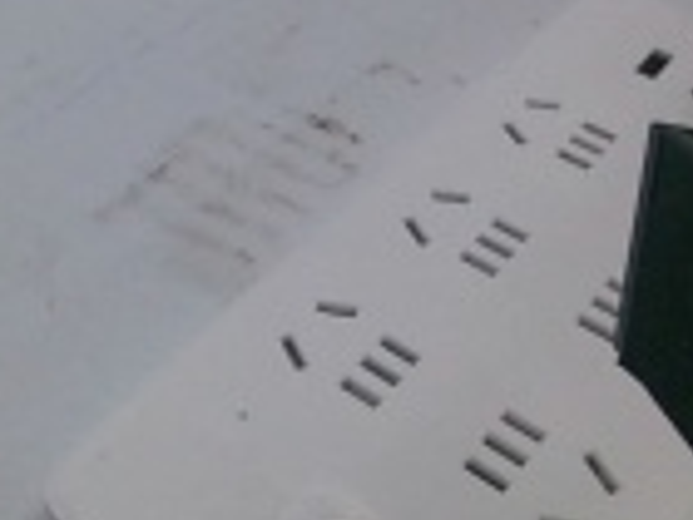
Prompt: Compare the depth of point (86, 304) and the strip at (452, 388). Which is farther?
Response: point (86, 304)

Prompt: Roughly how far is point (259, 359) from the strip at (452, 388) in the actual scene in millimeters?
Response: 35

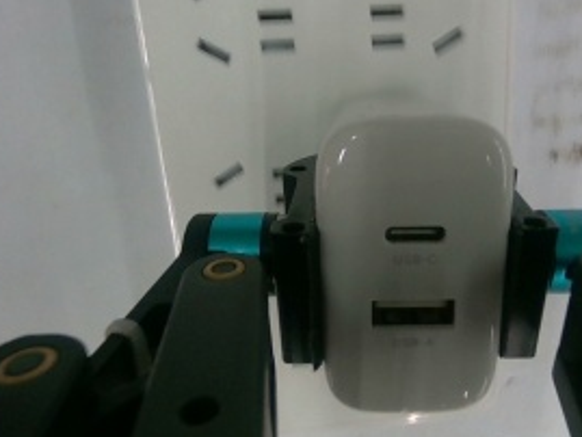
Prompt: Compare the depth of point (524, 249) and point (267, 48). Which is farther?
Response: point (267, 48)

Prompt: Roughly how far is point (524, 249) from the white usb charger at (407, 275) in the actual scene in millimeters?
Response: 20

